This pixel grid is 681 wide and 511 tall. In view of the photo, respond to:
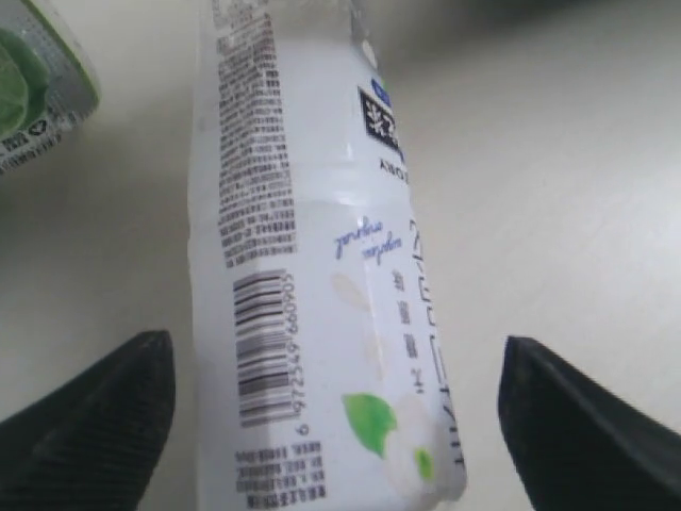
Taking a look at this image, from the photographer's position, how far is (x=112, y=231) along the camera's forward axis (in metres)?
0.182

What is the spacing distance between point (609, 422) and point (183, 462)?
117mm

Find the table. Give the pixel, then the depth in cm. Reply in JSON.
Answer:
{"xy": [564, 160], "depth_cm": 20.3}

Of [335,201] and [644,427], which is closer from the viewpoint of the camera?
[644,427]

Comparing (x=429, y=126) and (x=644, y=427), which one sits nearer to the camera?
(x=644, y=427)

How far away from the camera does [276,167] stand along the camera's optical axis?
0.124 metres

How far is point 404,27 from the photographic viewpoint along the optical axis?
23.0cm

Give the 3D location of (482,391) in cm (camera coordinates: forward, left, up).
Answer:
(16.4, -4.5, -5.0)

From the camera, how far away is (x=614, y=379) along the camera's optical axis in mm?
167

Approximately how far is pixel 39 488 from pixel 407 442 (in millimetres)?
64

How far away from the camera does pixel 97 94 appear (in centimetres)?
17.9

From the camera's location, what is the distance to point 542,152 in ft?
0.669

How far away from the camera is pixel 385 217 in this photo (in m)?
0.127

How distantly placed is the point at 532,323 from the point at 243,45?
0.409ft

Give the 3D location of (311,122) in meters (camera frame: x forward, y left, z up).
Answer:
(0.130, 0.007, 0.027)

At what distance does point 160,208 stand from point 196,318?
0.076 m

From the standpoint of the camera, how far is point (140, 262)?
0.177 meters

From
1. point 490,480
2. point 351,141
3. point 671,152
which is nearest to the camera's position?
point 351,141
